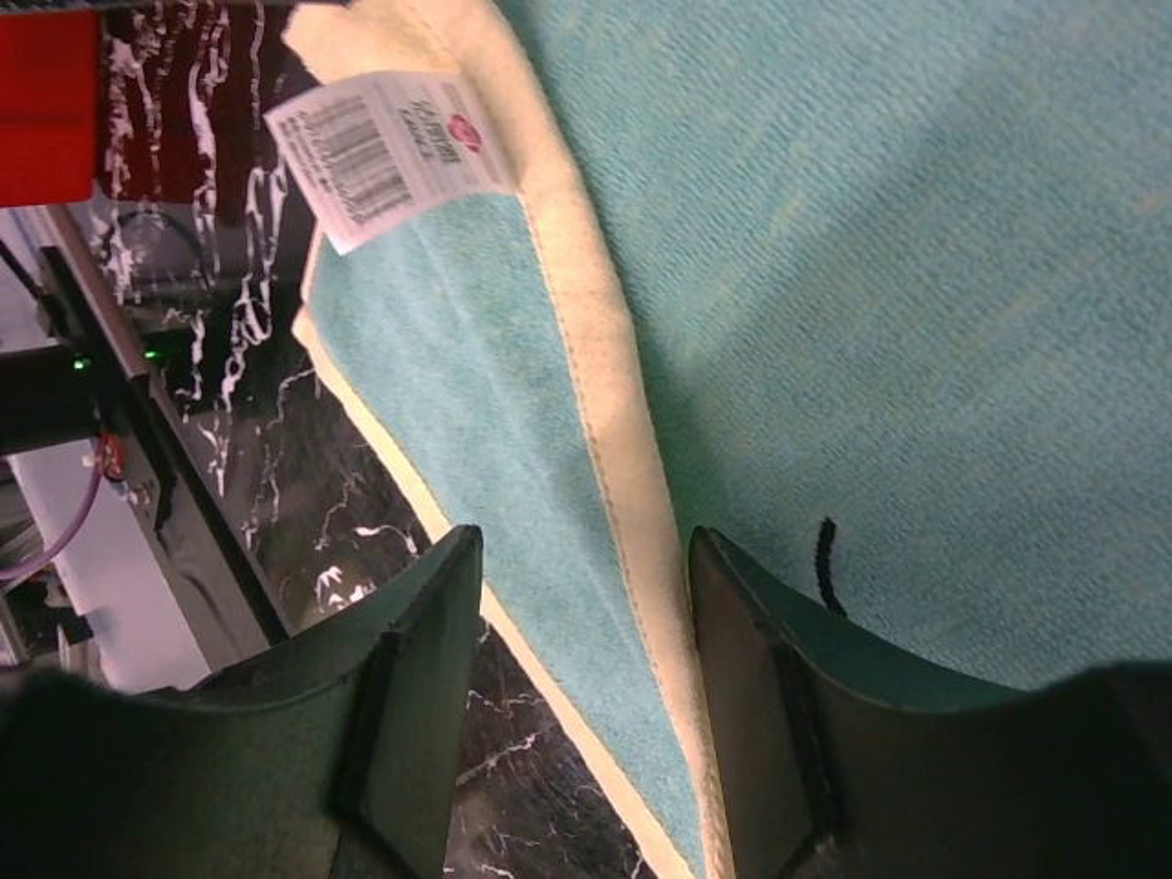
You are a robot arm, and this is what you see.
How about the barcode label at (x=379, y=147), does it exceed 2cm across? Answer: Yes.
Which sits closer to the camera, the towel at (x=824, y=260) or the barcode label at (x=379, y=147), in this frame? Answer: The towel.
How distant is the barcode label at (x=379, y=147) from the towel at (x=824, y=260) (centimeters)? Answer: 9.0cm.
